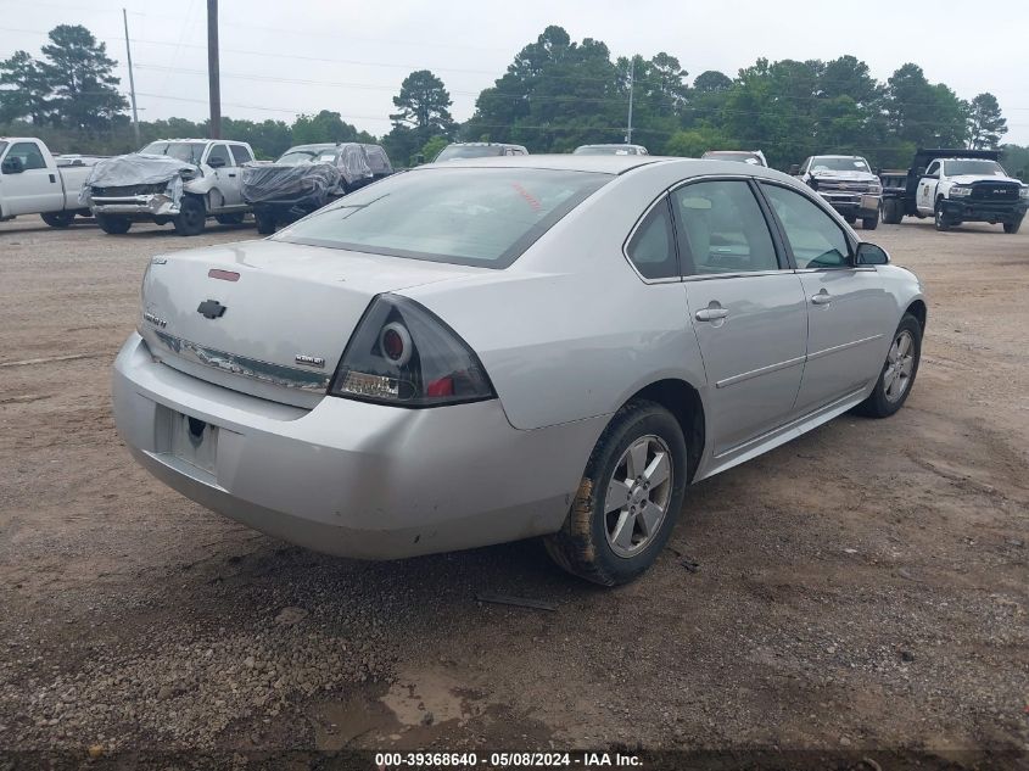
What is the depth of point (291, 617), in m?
3.104
